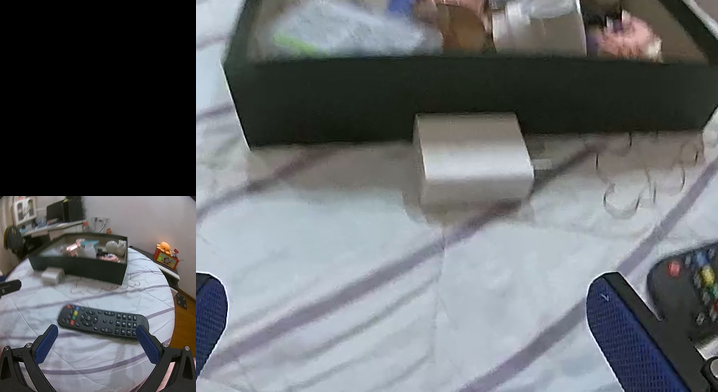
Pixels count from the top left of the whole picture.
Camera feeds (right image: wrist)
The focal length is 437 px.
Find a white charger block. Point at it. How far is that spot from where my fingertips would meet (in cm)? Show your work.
Where the fingertips would meet: pixel (402, 264), depth ≈ 13.1 cm
White charger block: pixel (470, 159), depth ≈ 18.9 cm
Ahead = object depth − fingertip depth = 18.9 − 13.1 = 5.8 cm
Right of the fingertips ≈ 3.0 cm
Down from the fingertips ≈ -3.1 cm
Distance = √(ahead² + right² + down²) = √(5.8² + 3.0² + (-3.1)²) = 7.2 cm
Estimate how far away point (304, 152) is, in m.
0.211
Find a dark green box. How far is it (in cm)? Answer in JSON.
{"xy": [484, 104], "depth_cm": 20.2}
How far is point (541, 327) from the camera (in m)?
0.158
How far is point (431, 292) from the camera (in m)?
0.167
